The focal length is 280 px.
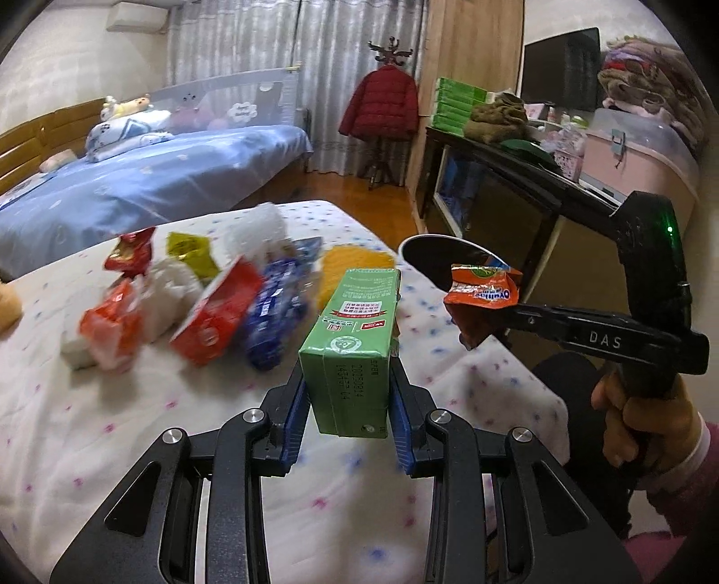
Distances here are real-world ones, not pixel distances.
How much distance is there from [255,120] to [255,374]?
6.872 feet

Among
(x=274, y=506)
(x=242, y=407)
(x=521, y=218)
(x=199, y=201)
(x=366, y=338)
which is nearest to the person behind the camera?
(x=366, y=338)

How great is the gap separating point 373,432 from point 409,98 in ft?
7.530

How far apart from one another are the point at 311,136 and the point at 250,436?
273.4 cm

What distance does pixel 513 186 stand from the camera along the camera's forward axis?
49.6 centimetres

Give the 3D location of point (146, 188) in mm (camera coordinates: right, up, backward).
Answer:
(-470, 251, -496)

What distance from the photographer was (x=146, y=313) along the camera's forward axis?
0.632ft

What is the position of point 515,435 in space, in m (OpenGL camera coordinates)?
(0.049, -0.041, -0.062)

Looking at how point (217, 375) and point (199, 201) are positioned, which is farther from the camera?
point (199, 201)

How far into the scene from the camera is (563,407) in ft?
0.599

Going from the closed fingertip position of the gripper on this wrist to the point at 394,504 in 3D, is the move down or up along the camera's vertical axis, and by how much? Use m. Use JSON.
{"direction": "down", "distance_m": 0.088}

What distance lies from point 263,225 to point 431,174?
1266mm

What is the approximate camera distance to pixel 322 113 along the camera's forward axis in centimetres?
216.6

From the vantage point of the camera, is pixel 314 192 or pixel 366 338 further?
pixel 314 192

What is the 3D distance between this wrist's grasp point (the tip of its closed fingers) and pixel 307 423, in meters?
0.068

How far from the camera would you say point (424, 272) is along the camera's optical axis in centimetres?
49.4

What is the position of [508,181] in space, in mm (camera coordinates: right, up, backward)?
(370, 259, -517)

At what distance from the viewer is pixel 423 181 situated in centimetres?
146.2

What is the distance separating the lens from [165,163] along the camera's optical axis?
582 mm

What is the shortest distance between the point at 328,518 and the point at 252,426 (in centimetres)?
10.1

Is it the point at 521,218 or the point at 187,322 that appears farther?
the point at 521,218

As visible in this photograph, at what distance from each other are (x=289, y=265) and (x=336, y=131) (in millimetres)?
2539

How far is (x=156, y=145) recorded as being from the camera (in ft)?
3.890

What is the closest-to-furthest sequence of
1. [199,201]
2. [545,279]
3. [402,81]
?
[545,279] < [199,201] < [402,81]

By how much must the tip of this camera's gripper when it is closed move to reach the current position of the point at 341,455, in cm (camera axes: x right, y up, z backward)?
(-0.2, -6.5, -2.2)

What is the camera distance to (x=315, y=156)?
2443 millimetres

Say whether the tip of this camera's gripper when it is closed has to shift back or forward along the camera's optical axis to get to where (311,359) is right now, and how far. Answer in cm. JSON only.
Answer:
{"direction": "back", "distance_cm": 3.6}
